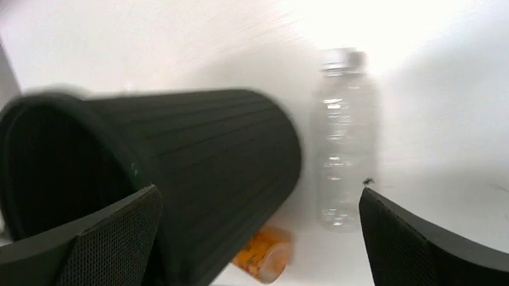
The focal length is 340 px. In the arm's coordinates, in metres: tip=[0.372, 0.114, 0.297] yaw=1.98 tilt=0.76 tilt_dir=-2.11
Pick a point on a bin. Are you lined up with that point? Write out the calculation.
Bin: at (214, 150)
Going straight down, the gripper lands at: (386, 108)
Gap right in the picture ≈ -0.100 m
Gap up in the picture ≈ -0.019 m
Picture right, in the arm's axes = (cos(yaw), sin(yaw)) = (cos(1.98), sin(1.98)) = (-0.398, 0.917)
Picture up, in the arm's axes = (-sin(yaw), cos(yaw)) = (-0.917, -0.398)
Move = gap right × picture right + gap up × picture up = -0.100 × (-0.398, 0.917) + (-0.019) × (-0.917, -0.398) = (0.057, -0.084) m
Target = tip + move = (0.372, 0.114) + (0.057, -0.084) = (0.429, 0.030) m
Distance to move = √(0.057² + (-0.084)²) = 0.102 m
Lined up (within 0.02 m)? 0.102 ≥ 0.02, so no
